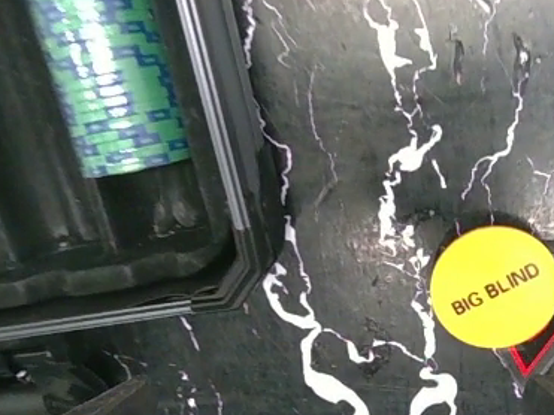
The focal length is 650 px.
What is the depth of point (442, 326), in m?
0.264
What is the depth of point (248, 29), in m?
0.231
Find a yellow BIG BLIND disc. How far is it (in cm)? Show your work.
Position in the image: (496, 273)
Edge pixels: (495, 226), (495, 347)
Span in the image = 347 - 226 = 121 px
Real span ~ 4.7 cm
Distance from the camera = focal length * real span / span in the image = 650 * 4.7 / 121 = 25.2 cm
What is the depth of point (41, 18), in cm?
19.6
